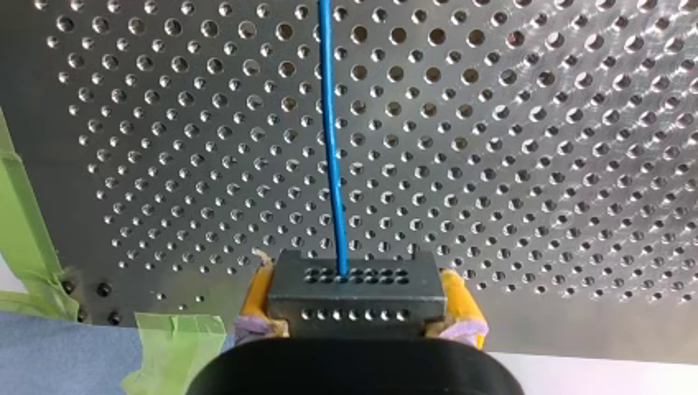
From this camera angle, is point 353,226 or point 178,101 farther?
point 353,226

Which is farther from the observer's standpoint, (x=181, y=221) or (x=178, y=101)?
(x=181, y=221)

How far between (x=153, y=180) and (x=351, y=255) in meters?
0.140

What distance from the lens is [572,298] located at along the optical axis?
1.155ft

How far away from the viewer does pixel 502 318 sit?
368mm

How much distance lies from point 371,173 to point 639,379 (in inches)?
11.25

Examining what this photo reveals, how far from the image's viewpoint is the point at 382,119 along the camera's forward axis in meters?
0.286

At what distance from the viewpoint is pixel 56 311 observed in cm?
40.2

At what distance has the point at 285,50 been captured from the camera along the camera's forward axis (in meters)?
0.268

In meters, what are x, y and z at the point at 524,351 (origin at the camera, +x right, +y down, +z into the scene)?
(0.134, 0.108, 0.385)

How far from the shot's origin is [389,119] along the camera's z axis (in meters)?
0.286

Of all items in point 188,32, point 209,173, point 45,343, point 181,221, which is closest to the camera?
point 188,32

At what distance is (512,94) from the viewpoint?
0.273m

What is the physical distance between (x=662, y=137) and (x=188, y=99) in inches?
10.75

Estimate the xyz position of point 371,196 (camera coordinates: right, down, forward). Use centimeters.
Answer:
(1.3, -0.9, 31.7)

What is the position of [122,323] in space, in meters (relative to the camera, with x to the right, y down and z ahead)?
(-0.183, 0.090, 0.400)

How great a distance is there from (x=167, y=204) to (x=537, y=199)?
0.240 meters

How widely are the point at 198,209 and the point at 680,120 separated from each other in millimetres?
295

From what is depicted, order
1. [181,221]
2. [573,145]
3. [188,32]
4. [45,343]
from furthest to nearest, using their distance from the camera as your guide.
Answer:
[45,343], [181,221], [573,145], [188,32]

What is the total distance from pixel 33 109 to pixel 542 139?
11.91 inches

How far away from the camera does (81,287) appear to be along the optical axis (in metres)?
0.382

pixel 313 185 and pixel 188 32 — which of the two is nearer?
pixel 188 32

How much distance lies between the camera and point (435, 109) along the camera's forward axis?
0.928 ft
